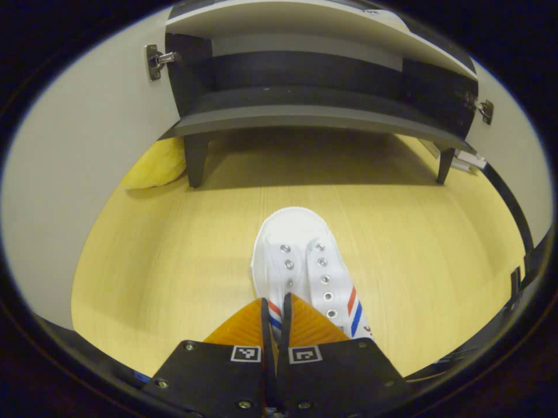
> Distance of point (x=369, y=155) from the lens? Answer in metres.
~0.31 metres
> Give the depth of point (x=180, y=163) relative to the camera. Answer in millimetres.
~264 millimetres
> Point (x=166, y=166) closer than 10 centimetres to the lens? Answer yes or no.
no
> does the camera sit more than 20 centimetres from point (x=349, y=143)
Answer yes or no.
yes
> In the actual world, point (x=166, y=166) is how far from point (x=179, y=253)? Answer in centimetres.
~16 centimetres
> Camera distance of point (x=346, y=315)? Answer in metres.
~0.11 metres
